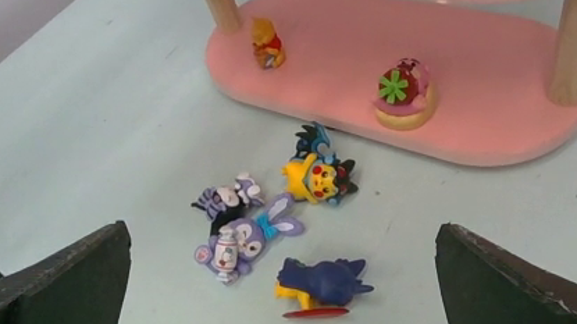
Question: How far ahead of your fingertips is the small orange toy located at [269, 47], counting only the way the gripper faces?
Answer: about 35.9 centimeters

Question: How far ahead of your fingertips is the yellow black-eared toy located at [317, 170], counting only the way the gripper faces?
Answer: about 20.9 centimeters

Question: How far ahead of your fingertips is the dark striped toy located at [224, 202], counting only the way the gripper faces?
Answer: about 19.7 centimeters

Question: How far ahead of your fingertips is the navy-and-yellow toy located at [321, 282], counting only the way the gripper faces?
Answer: about 11.0 centimeters

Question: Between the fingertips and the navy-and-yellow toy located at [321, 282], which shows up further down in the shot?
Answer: the navy-and-yellow toy located at [321, 282]

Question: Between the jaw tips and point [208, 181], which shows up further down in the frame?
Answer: the jaw tips

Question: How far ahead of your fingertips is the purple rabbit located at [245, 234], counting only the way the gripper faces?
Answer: about 16.3 centimeters

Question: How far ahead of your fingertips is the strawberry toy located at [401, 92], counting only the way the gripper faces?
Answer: about 24.2 centimeters

